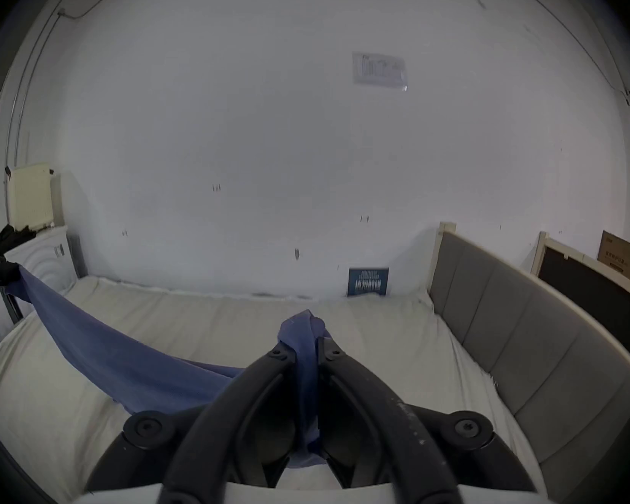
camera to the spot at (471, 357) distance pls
47.3 cm
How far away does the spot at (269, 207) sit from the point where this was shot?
83.8 cm
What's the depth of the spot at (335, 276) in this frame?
92.8 cm
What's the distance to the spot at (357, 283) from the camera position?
93.5 cm
